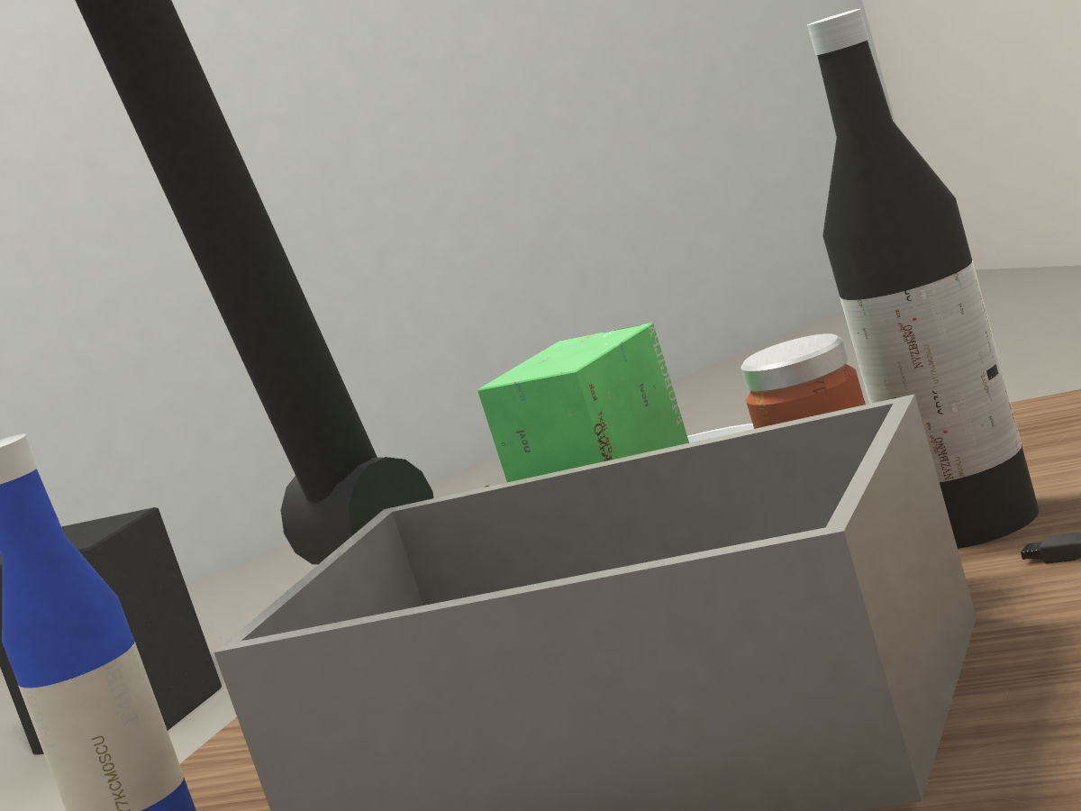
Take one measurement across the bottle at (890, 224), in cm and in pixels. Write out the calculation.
Physical span ≈ 30.3 cm
Endpoints: (833, 15), (979, 543)
Span in pixels = √((979 - 833)² + (543 - 15)²) = 548 px
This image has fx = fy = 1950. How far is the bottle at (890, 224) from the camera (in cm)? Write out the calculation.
Depth = focal length · physical span / span in pixels = 1950 · 30.3 / 548 = 107.8 cm
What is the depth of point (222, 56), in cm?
441.4
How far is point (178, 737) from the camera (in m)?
3.33
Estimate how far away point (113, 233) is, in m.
4.32
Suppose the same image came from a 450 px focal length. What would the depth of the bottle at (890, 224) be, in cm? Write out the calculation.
Depth = focal length · physical span / span in pixels = 450 · 30.3 / 548 = 24.9 cm
